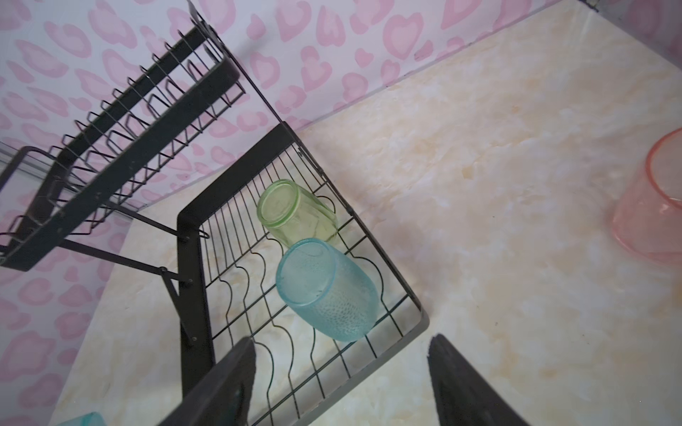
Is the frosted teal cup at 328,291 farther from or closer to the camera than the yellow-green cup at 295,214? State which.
closer
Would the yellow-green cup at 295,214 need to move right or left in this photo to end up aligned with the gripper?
right
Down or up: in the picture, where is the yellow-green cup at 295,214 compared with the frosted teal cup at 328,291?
up
